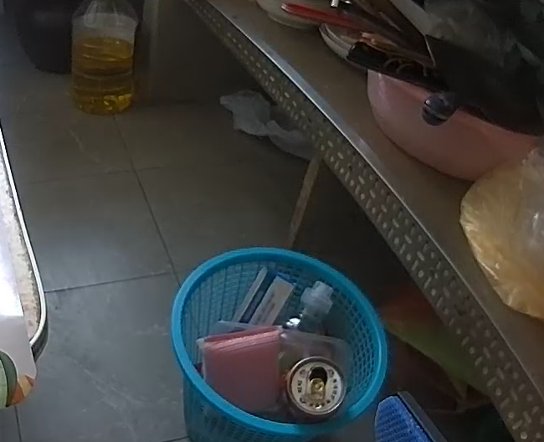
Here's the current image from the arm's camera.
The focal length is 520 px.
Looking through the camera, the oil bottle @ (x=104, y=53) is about 43.9 inches away.
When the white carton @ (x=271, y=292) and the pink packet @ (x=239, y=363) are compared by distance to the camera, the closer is the pink packet.
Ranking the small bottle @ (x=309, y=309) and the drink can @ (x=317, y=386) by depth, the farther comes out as the small bottle.
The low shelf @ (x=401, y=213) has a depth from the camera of 21.5 inches.
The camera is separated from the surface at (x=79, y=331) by 29.1 inches.
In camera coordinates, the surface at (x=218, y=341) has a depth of 19.8 inches.
